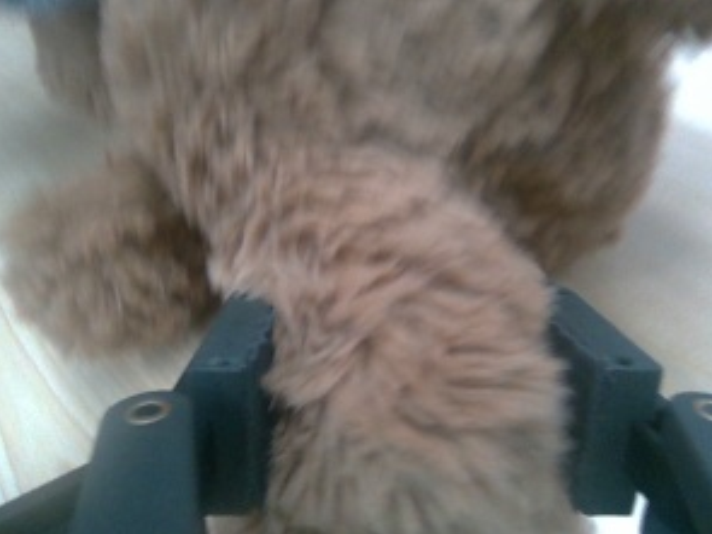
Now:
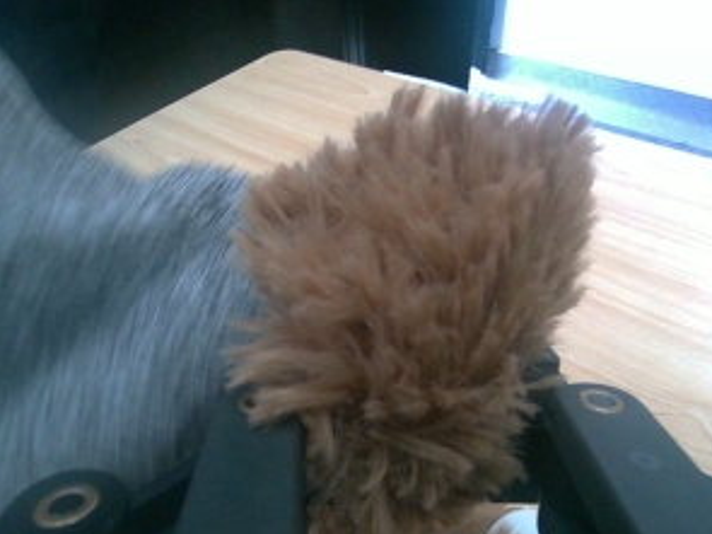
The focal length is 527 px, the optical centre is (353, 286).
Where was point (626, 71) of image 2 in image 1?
out of view
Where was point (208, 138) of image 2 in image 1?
out of view
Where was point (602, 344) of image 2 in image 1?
out of view
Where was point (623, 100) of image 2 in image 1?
out of view
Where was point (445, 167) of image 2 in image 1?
out of view
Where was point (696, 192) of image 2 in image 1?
out of view
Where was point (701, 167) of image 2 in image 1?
out of view
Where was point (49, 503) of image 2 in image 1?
on the gripper
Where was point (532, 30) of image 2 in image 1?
out of view
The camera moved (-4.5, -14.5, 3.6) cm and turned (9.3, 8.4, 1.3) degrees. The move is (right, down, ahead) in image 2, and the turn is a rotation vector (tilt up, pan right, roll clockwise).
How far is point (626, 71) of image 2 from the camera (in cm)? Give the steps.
In image 1: out of view, so can't triangulate
Estimated depth: about 153.0 cm
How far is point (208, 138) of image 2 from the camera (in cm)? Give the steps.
In image 1: out of view, so can't triangulate
Estimated depth: about 43.4 cm
